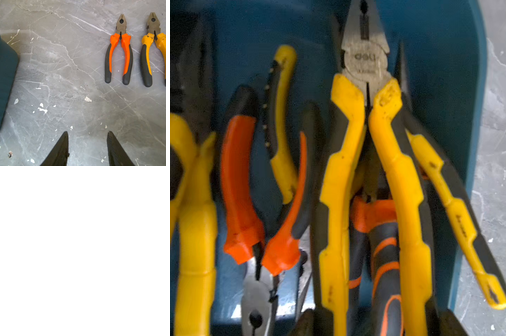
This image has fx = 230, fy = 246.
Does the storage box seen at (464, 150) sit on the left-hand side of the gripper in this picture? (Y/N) N
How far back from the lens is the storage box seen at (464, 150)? It's about 119 millimeters away.
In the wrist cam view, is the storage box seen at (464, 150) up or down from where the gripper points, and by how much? Around 51 millimeters up, I think.
